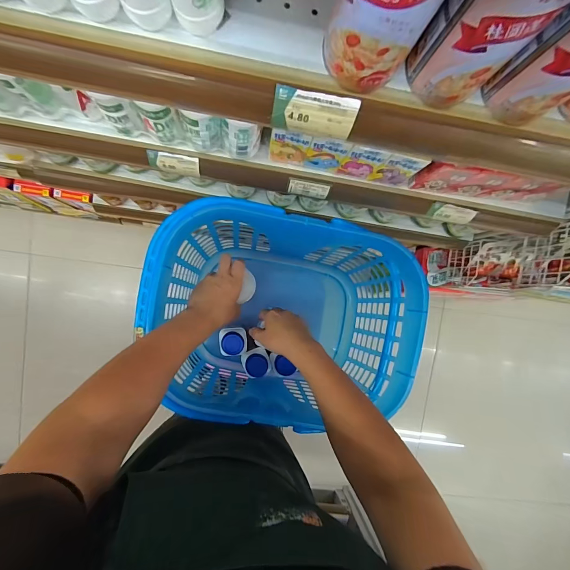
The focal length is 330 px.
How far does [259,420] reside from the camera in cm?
45.7

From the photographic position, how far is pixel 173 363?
0.387 metres

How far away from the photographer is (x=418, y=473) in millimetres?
333

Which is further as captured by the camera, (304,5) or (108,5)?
(304,5)

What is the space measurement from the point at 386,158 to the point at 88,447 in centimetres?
44.0

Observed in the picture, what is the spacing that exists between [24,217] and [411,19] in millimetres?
1329

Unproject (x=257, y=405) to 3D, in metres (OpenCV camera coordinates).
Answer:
(-0.046, 0.198, 0.506)

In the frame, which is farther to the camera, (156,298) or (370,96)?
(156,298)

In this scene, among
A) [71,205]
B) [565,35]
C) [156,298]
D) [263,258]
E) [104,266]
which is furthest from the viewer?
[104,266]

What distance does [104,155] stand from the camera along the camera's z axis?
0.576 m

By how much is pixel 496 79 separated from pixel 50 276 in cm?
141.9

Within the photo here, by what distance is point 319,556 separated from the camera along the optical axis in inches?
8.10

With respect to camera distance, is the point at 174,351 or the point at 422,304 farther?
the point at 422,304

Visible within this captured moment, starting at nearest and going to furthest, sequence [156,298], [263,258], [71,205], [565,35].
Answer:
1. [565,35]
2. [156,298]
3. [263,258]
4. [71,205]

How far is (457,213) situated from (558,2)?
13.64 inches

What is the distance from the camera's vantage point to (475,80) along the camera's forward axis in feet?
0.879

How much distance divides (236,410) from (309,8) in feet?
1.519

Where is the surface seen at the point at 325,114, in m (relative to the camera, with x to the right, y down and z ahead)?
(0.032, -0.141, 0.298)

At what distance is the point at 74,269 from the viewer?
1.289 m

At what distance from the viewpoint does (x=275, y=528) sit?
228 millimetres

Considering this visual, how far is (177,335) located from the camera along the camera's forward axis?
0.403m

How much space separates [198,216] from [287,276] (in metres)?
0.311

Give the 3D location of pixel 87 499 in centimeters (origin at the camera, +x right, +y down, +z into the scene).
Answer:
(-15.1, 16.5, 22.4)
